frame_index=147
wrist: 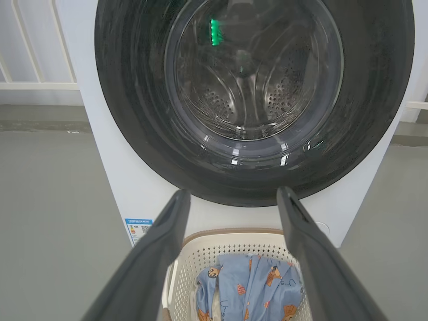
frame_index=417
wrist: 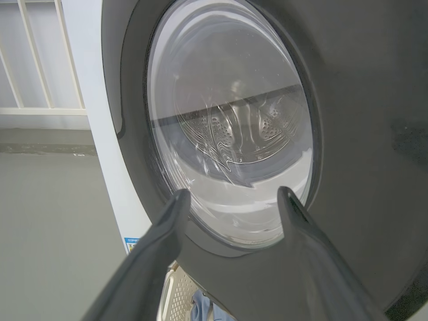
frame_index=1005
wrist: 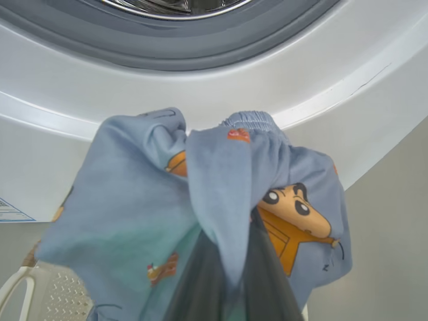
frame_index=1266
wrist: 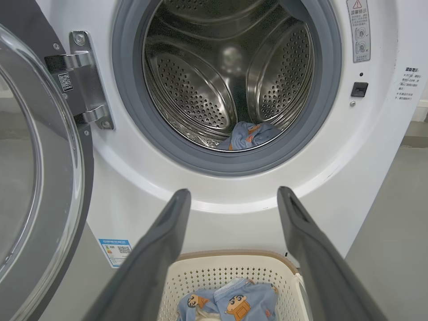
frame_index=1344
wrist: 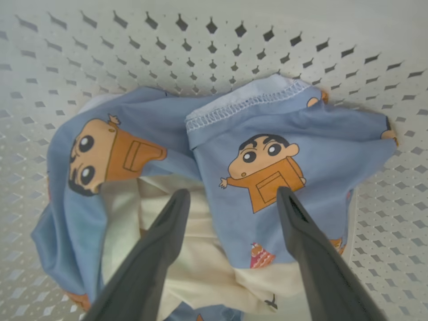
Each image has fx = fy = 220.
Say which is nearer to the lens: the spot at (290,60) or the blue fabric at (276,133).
The spot at (290,60)
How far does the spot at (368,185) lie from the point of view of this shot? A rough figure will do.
0.16 m
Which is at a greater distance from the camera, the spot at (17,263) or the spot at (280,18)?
The spot at (17,263)
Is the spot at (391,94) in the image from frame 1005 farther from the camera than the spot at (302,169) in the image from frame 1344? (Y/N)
Y
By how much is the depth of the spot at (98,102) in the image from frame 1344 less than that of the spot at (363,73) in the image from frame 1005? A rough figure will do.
0.05 m
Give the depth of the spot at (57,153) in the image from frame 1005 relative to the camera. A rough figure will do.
0.23 m
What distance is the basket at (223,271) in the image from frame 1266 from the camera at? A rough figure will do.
0.47 m
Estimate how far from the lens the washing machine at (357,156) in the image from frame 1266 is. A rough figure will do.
0.34 m
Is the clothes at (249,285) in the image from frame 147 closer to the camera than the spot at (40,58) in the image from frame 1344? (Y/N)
N
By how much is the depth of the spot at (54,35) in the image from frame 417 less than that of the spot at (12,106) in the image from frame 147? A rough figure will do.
0.23 m
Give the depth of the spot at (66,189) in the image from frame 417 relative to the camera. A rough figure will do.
1.00 m
